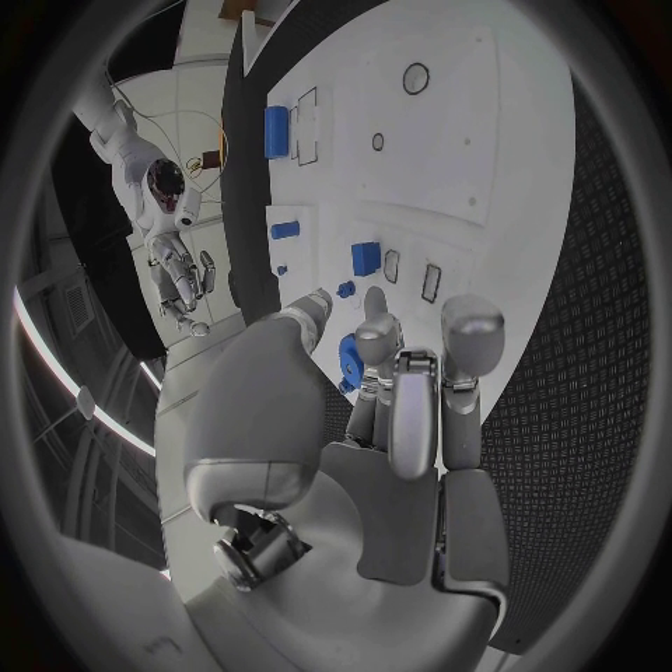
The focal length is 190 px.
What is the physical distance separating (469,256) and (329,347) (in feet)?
0.630

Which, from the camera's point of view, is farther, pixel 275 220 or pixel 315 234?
pixel 275 220

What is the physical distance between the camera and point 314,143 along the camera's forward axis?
16.7 centimetres

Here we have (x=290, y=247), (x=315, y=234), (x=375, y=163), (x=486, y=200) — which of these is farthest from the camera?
(x=290, y=247)

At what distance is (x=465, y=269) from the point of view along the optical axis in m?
0.105

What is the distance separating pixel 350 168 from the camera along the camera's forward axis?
14.8cm

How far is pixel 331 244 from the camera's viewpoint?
19.9cm

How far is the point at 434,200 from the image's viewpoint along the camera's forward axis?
10.4 centimetres

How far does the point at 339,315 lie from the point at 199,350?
2.067 meters

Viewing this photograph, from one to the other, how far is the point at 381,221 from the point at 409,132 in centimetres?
6.2

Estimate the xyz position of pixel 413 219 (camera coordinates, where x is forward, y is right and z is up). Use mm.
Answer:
(123, 55, 70)

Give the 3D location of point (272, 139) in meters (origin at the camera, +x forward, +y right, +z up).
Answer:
(0.187, -0.087, 0.206)

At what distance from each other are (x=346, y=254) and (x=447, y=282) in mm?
103

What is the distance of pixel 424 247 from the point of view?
12.3cm

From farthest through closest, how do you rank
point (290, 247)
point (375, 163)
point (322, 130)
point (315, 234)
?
point (290, 247), point (315, 234), point (322, 130), point (375, 163)

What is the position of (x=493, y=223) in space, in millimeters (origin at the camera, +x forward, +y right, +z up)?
(83, 93, 55)

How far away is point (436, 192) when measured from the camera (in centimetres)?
10.1

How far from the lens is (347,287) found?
0.605 ft

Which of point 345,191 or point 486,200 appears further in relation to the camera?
point 345,191

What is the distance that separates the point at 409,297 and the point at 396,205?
0.196ft

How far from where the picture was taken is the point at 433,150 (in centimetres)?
9.1

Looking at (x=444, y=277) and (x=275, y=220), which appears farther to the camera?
(x=275, y=220)

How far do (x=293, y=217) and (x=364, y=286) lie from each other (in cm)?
13.9
